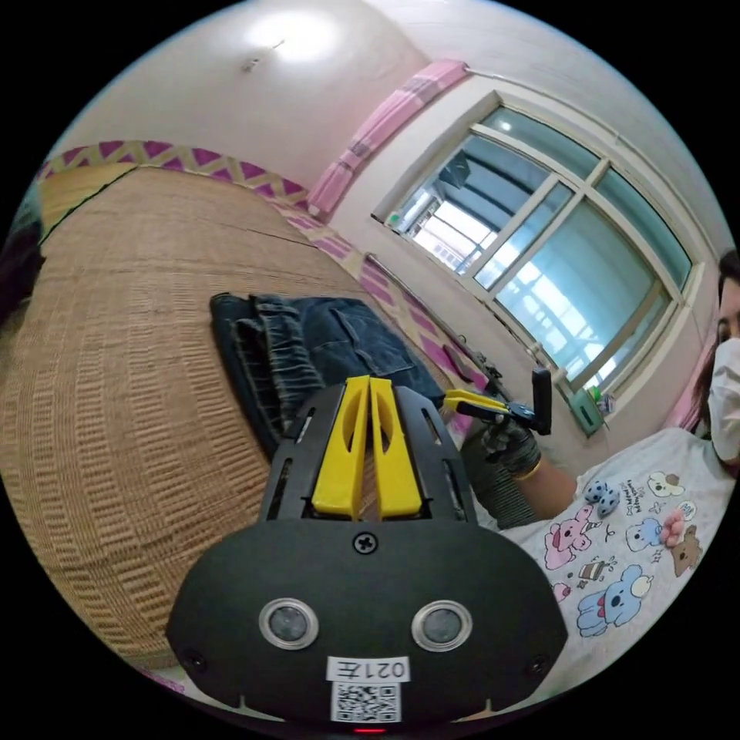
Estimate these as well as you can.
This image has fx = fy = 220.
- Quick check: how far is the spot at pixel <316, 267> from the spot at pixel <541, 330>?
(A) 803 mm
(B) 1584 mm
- (B) 1584 mm
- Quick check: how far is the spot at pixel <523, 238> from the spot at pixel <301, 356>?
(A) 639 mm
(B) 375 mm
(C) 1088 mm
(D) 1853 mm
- (D) 1853 mm
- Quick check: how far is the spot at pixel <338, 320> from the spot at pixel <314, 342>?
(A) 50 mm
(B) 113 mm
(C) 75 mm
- (B) 113 mm
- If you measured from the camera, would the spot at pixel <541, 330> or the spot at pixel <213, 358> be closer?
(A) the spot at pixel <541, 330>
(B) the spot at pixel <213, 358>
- (B) the spot at pixel <213, 358>
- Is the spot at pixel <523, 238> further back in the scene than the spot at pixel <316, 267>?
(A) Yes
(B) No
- (A) Yes
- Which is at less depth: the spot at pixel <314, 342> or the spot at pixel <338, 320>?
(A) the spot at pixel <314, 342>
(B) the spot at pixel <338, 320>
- (A) the spot at pixel <314, 342>
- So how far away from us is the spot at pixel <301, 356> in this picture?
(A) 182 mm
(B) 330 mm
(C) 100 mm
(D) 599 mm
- (B) 330 mm
